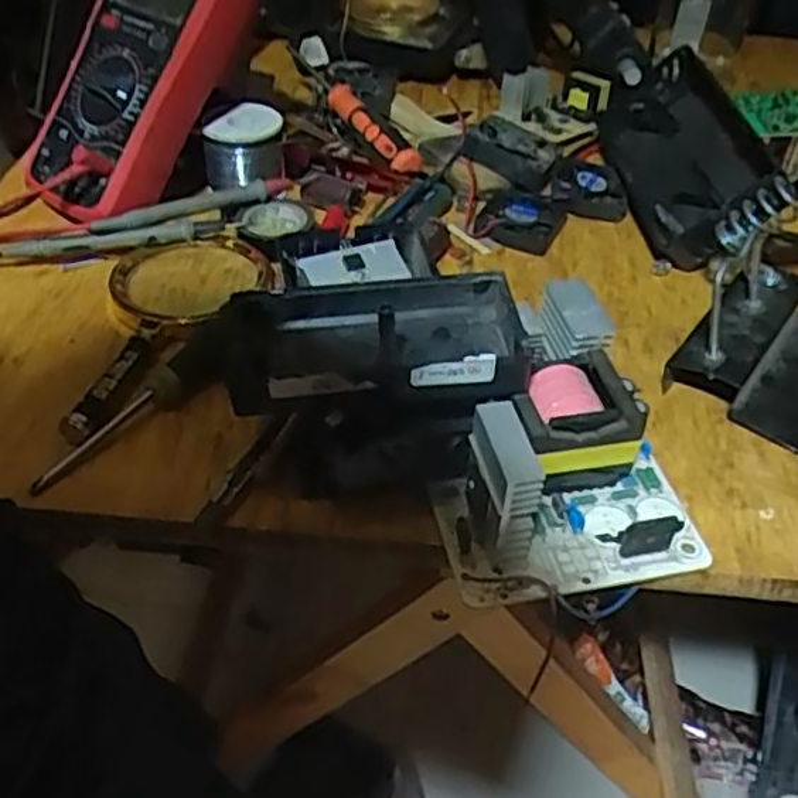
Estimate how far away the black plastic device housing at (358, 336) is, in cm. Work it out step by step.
Edges: (223, 357), (524, 330)
Real span ≈ 13.3 cm
Span in the image = √((524 − 223)² + (357 − 330)²) = 302 px
Focal length ≈ 850 px
Depth = focal length × real span / span in the image = 850 × 13.3 / 302 = 37.4 cm
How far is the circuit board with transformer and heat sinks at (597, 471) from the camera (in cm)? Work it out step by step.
Edges: (547, 283), (673, 577)
Real span ≈ 14.3 cm
Span in the image = √((673 − 547)² + (577 − 283)²) = 320 px
Depth = focal length × real span / span in the image = 850 × 14.3 / 320 = 38.0 cm
